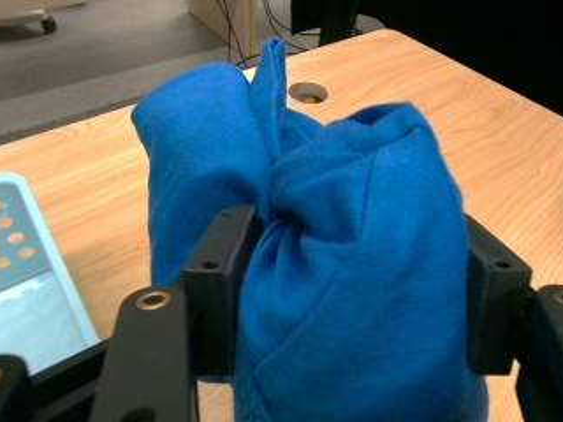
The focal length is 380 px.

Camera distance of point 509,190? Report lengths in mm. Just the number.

375

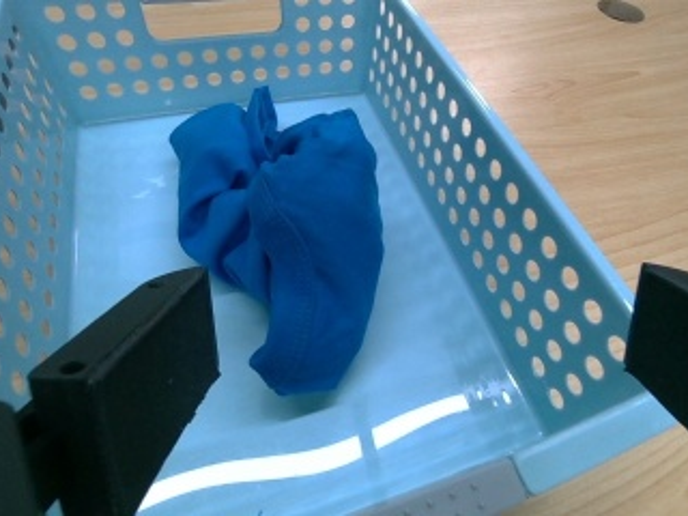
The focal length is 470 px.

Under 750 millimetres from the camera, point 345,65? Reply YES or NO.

YES

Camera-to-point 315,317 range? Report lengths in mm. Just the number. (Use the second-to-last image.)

65

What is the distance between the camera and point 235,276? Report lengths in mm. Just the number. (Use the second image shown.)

223

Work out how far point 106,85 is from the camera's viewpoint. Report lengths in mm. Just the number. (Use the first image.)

1468

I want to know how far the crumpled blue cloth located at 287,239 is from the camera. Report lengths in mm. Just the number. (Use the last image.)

184

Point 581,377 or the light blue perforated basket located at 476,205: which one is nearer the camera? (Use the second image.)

point 581,377

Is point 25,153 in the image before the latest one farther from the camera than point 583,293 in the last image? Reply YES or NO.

YES

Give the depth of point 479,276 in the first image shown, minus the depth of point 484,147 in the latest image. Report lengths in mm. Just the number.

-139

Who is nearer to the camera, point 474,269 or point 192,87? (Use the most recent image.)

point 474,269

